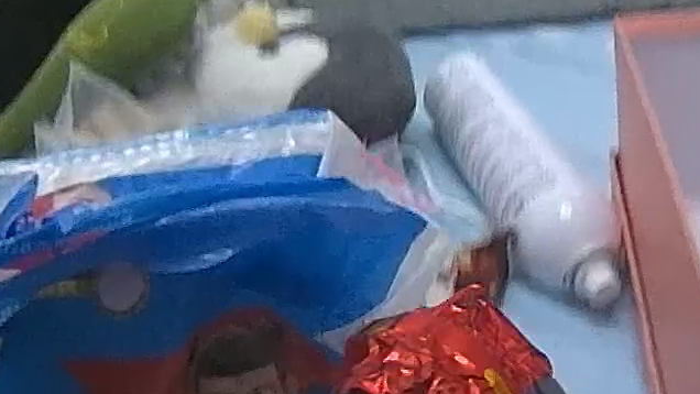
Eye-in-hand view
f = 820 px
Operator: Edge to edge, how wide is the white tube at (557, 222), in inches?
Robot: 2.1 inches
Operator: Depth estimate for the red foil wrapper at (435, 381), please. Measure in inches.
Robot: 5.6 inches
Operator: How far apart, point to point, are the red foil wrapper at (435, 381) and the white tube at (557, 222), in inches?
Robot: 11.3 inches
